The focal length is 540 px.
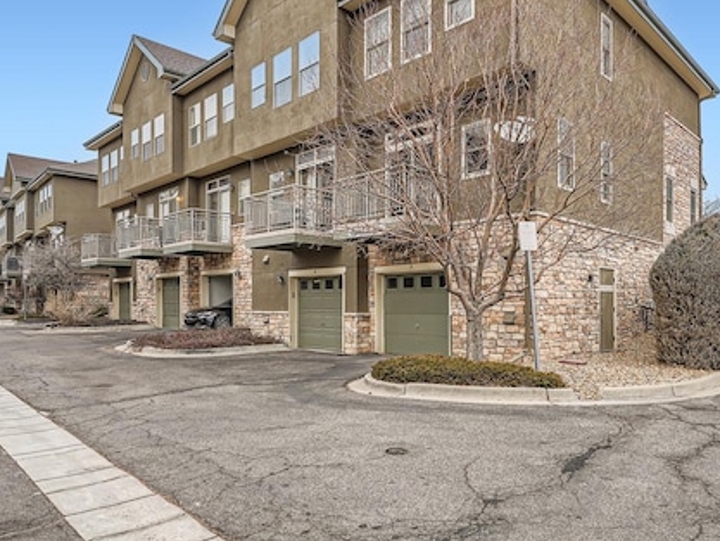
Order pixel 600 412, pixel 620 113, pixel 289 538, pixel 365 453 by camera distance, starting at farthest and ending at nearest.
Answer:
pixel 620 113 → pixel 600 412 → pixel 365 453 → pixel 289 538

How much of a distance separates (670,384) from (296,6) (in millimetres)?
14805

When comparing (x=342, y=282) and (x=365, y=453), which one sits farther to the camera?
(x=342, y=282)

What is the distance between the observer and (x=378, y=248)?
14.5 meters

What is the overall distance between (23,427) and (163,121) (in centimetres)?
1942

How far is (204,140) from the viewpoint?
22287 millimetres

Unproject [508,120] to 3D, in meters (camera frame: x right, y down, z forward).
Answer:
(2.63, -2.62, 9.53)

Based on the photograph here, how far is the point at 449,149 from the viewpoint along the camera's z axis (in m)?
9.66

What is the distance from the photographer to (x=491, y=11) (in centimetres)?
1051

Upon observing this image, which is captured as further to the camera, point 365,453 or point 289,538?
point 365,453

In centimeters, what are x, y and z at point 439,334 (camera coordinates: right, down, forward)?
(206, 166, 1366)

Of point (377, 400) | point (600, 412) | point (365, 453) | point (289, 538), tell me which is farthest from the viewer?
point (377, 400)

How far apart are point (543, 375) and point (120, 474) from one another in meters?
6.16

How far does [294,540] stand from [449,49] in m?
8.90

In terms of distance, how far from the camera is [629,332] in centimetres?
1498

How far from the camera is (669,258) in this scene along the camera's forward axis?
10.3 metres

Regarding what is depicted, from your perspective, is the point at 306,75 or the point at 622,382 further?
the point at 306,75

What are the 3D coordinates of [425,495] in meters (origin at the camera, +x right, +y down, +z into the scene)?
(0.55, 1.89, 4.37)

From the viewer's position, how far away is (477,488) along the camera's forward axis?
177 inches

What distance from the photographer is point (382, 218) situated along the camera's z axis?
12.7m

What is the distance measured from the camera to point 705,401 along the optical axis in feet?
25.9

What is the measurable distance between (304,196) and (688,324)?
34.6 ft

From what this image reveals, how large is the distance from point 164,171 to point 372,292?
12959mm
